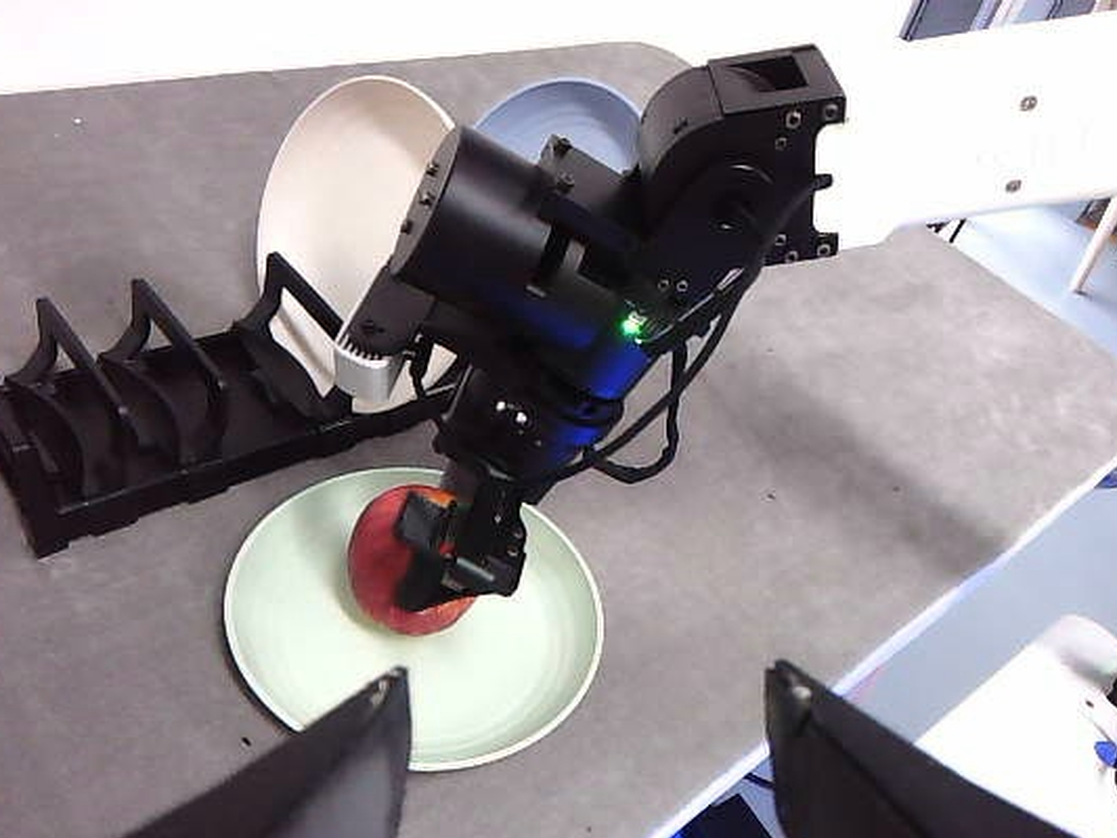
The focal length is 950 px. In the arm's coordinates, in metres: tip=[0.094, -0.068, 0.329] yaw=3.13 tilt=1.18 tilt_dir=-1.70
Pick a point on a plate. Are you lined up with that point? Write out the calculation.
Plate: pixel (514, 671)
Going straight down, the gripper lands: below the picture
Offset right in the picture ≈ 0.039 m
Offset up in the picture ≈ 0.231 m
Picture right, in the arm's axes = (cos(yaw), sin(yaw)) = (cos(3.13), sin(3.13)) = (-1.000, 0.012)
Picture up, in the arm's axes = (-sin(yaw), cos(yaw)) = (-0.012, -1.000)
Move = offset right * picture right + offset up * picture up = 0.039 * (-1.000, 0.012) + 0.231 * (-0.012, -1.000) = (-0.042, -0.231) m
Goal = tip + move = (0.094, -0.068) + (-0.042, -0.231) = (0.052, -0.299) m
Distance to move = sqrt((-0.042)^2 + (-0.231)^2) = 0.235 m
Lined up (within 0.02 m)? 0.235 >= 0.02, so no
